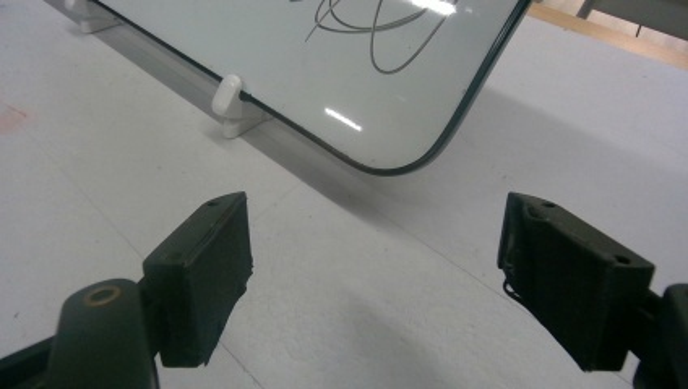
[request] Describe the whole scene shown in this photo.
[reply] Two dark gripper fingers reach in from the lower left and lower right over a pale, off-white surface with faint lines. Above them is a glossy, light-coloured panel with a dark edge and a rounded corner, with a small white clip-like piece at its edge. Thin grey curving lines and bright reflections of light show on the panel.
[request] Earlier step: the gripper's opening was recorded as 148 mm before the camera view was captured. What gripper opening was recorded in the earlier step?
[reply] The recorded gripper opening was 148 mm.
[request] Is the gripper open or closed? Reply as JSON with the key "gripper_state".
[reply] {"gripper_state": "open"}
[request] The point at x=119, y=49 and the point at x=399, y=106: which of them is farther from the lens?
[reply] point at x=119, y=49
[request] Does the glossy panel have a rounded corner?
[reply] Yes, the glossy panel has a rounded corner.
